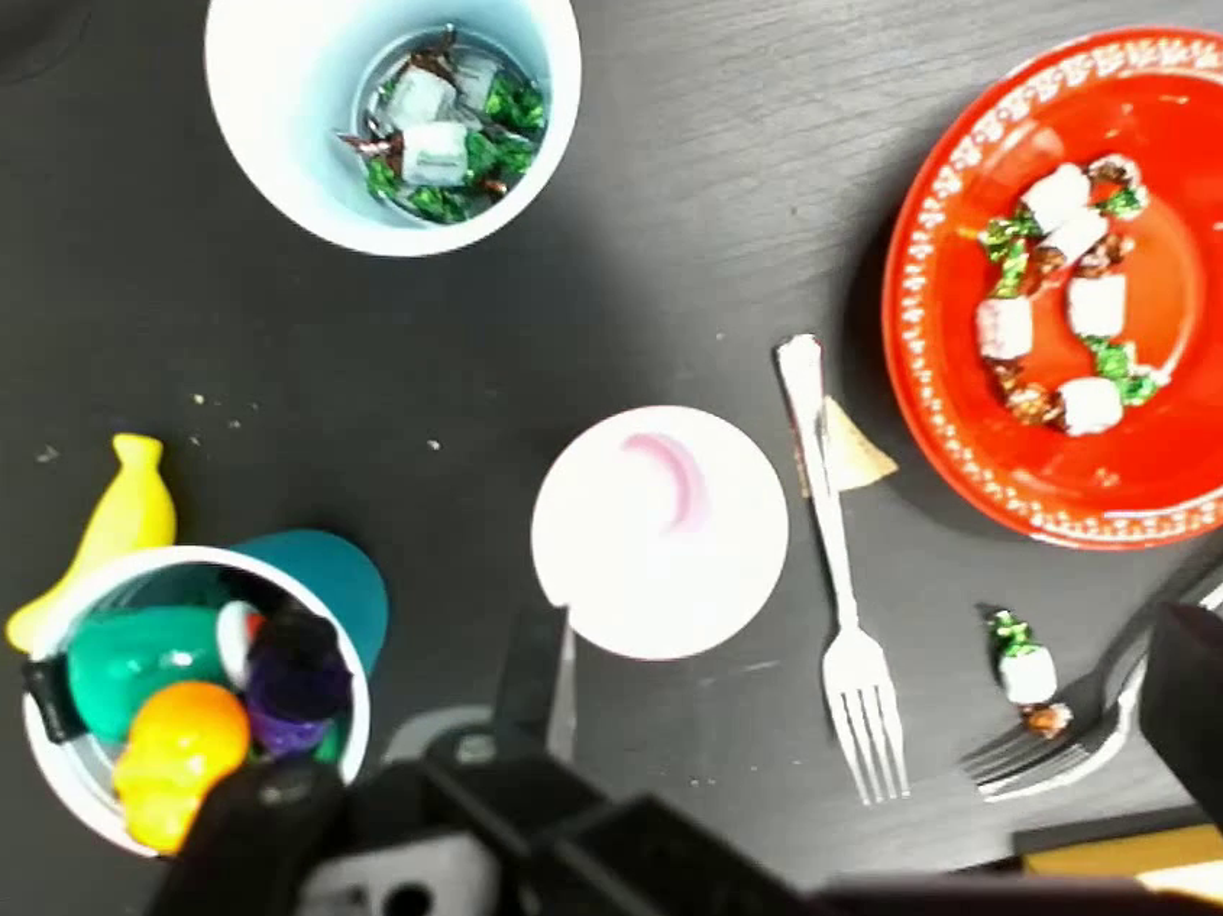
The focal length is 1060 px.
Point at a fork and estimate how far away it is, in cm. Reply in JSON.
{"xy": [856, 675], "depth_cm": 44.2}
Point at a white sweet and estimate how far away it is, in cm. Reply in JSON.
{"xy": [1003, 313], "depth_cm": 39.6}
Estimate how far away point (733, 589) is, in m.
0.340
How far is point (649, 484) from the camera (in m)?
0.414
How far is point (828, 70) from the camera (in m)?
0.396
